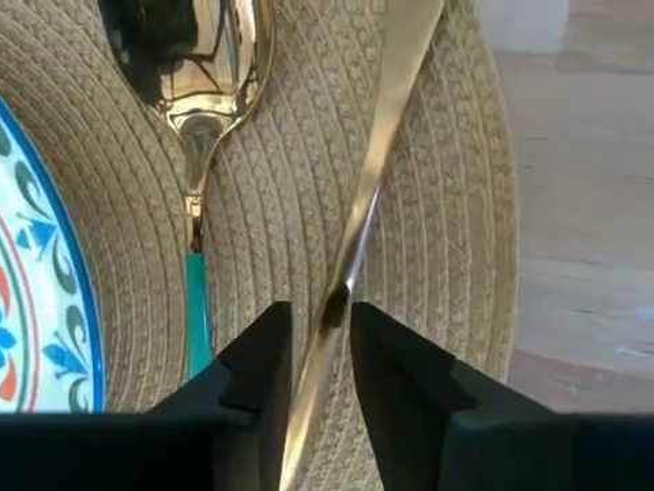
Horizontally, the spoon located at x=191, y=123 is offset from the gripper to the left.
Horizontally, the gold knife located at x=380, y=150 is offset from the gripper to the right.
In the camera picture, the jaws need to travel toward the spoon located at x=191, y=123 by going up.
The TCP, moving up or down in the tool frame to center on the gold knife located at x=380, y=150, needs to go 4 cm up.
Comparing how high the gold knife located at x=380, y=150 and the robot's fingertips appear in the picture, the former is higher.
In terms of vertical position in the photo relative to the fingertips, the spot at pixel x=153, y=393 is further down.
